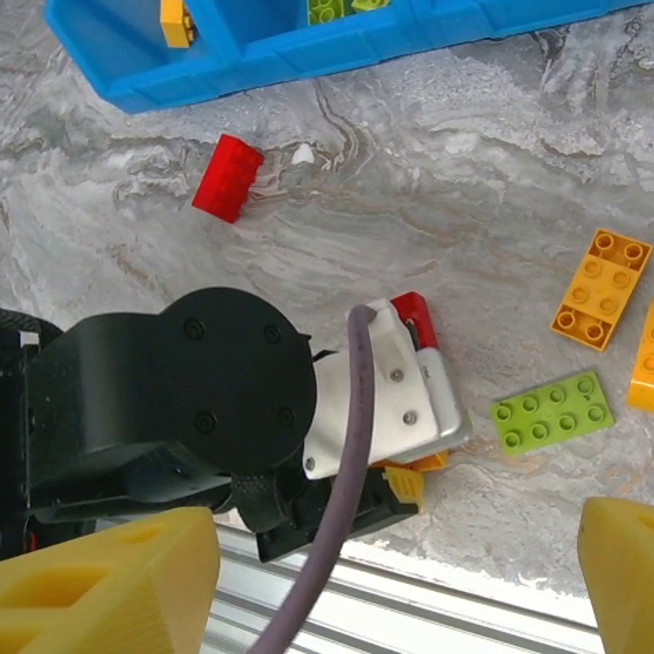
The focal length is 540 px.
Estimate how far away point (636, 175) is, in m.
0.315
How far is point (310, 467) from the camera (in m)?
0.244
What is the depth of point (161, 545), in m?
0.075
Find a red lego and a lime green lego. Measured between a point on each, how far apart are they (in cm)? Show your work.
Red lego: at (222, 192), depth: about 42.4 cm
Lime green lego: at (565, 409), depth: about 30.1 cm
Gap across the image: about 27.7 cm
Depth gap = 42.4 - 30.1 = 12.3 cm
Straight-line distance = sqrt(gap across the image^2 + depth gap^2) = sqrt(27.7^2 + 12.3^2) = 30.3 cm
